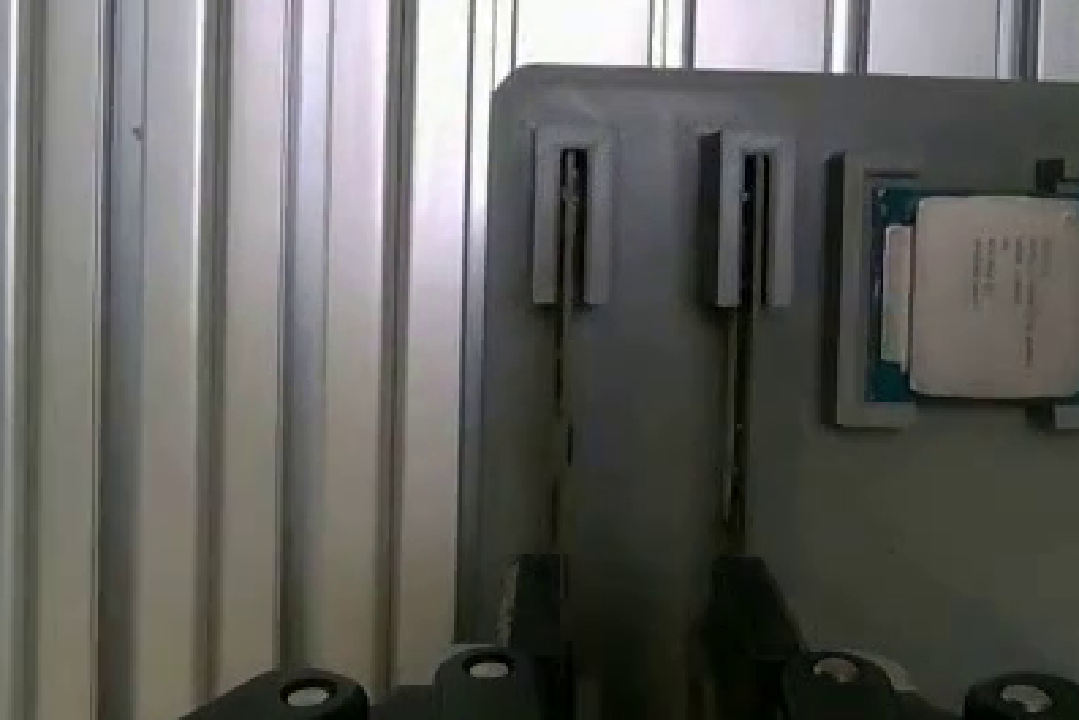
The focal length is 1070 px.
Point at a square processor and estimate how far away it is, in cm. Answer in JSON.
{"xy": [990, 283], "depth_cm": 22.1}
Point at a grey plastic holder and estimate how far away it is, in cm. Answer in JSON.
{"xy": [974, 542], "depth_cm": 23.7}
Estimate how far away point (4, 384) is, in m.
0.233
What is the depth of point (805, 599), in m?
0.235
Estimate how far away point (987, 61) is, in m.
0.242
